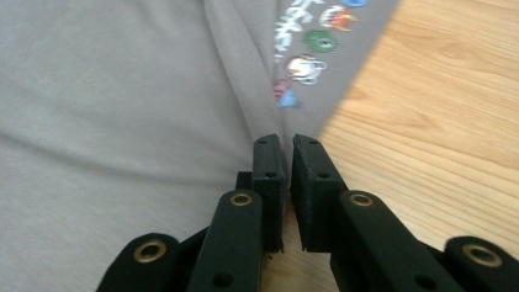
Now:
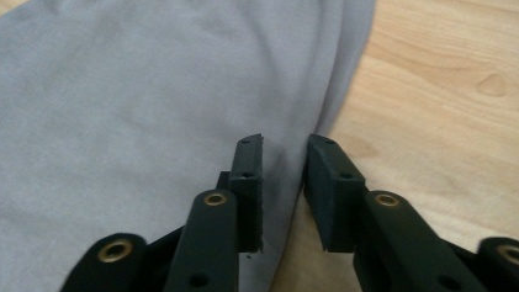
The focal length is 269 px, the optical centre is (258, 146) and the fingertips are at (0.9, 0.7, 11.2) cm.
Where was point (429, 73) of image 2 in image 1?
[406, 39]
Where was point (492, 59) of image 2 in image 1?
[453, 32]
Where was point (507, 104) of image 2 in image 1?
[465, 64]
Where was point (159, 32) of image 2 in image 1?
out of view
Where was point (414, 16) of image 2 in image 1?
out of view
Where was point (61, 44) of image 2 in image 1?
out of view
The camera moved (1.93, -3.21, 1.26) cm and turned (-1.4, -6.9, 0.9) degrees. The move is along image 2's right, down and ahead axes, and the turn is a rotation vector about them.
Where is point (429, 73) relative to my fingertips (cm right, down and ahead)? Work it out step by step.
Same point in image 1: (406, 39)
Lens distortion: small
With the camera's turn undone = (406, 39) rotated by (1.4, 6.9, -0.9) degrees = (451, 20)
Disparity in y = 20 − 73 = -53 px
Pixels from centre = 20 − 146 = -126 px
Depth = (focal length × move down − pixels from centre × move ahead) / disparity = (269 × (-3.21) − (-126) × 1.26) / (-53) = (-863.49 − (-158.76)) / (-53) = -704.73 / (-53) = 13.3 cm
Right of the camera ≈ 8.6 cm
Down from the camera ≈ -3.7 cm
From the fingertips = (right, down, depth) − fingertips = (8.6, -3.7, 13.3) − (0.9, 0.7, 11.2) = (7.7, -4.4, 2.1) cm
Between the fingers? no
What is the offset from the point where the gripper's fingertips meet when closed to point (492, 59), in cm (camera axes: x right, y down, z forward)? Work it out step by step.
Same point in image 1: (453, 32)
Lens distortion: small
With the camera's turn undone = (453, 32) rotated by (1.4, 6.9, -0.9) degrees = (508, 8)
Disparity in y = 8 − 59 = -51 px
Pixels from centre = 8 − 146 = -138 px
Depth = (focal length × move down − pixels from centre × move ahead) / disparity = (269 × (-3.21) − (-138) × 1.26) / (-51) = (-863.49 − (-173.88)) / (-51) = -689.61 / (-51) = 13.5 cm
Right of the camera ≈ 11.9 cm
Down from the camera ≈ -4.4 cm
From the fingertips = (right, down, depth) − fingertips = (11.9, -4.4, 13.5) − (0.9, 0.7, 11.2) = (11.0, -5.1, 2.3) cm
Between the fingers? no
